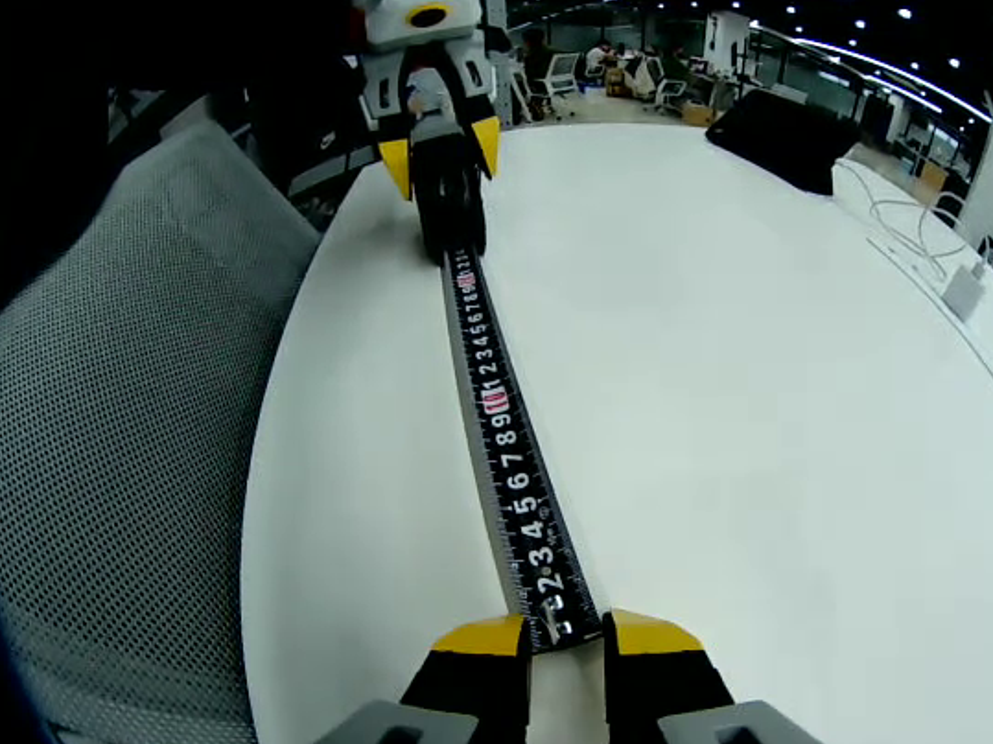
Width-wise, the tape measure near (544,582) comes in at 2.6 centimeters.
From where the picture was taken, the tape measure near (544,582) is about 12.3 centimeters away.
